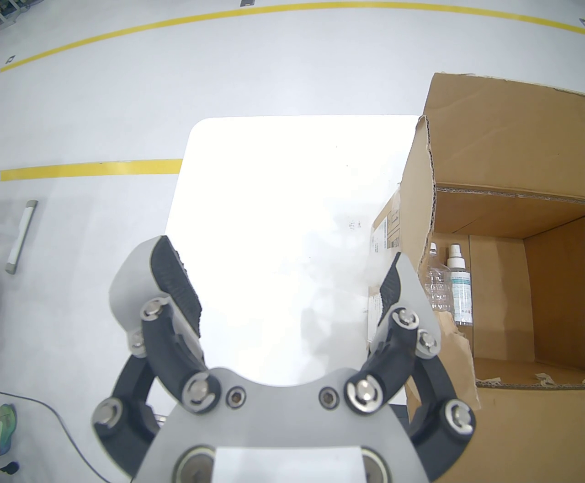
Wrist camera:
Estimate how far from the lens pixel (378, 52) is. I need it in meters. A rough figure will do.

It's 1.36 m away.

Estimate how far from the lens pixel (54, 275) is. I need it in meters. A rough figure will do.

It's 1.15 m away.

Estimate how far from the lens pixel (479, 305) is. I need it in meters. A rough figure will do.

It's 0.37 m away.

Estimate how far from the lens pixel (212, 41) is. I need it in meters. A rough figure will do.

It's 1.54 m away.

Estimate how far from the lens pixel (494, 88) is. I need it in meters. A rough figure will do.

It's 0.21 m away.

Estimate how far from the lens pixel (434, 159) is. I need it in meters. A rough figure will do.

It's 0.26 m away.

